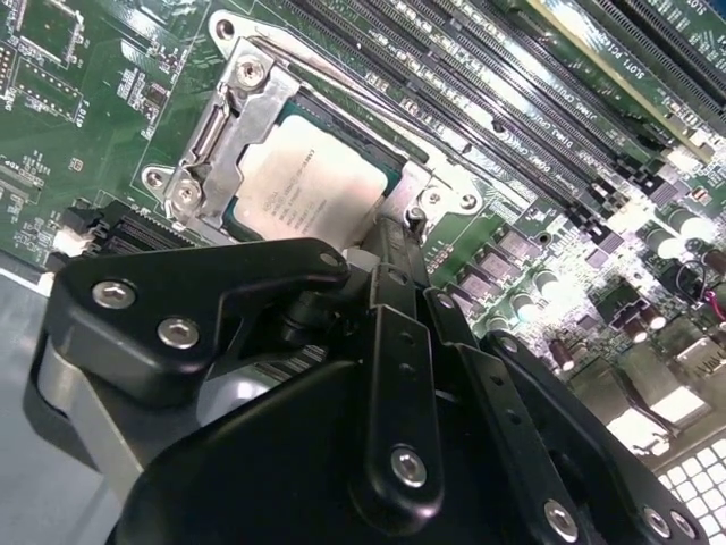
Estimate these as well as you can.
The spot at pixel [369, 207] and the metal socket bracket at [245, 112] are 5.0 centimetres apart.
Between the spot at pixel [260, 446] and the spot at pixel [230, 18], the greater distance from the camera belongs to the spot at pixel [230, 18].
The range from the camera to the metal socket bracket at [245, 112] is 14.0 centimetres.
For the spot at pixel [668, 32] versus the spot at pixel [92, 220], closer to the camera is the spot at pixel [668, 32].
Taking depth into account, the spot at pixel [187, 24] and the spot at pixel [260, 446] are 12.8 centimetres apart.
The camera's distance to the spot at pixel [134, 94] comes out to 14.5 centimetres.
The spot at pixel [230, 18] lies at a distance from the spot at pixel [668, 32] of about 12.3 centimetres.
